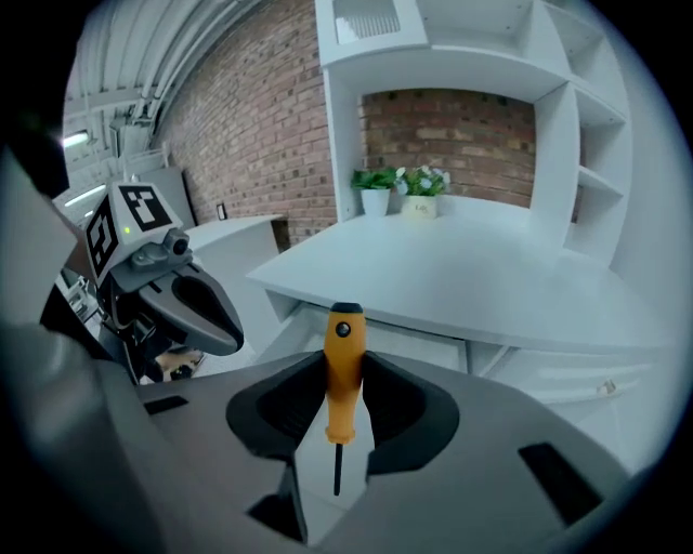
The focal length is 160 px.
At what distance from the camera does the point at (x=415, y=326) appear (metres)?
The depth is 0.162 m.

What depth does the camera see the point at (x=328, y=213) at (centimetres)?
About 88.0 cm.

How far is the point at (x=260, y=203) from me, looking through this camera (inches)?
It's roughly 40.8 in from the lens.

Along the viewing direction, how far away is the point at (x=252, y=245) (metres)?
Close to 0.793 m.

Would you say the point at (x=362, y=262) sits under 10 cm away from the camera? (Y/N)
N.

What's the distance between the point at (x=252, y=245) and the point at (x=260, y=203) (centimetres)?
Somewhere around 43.7 cm.

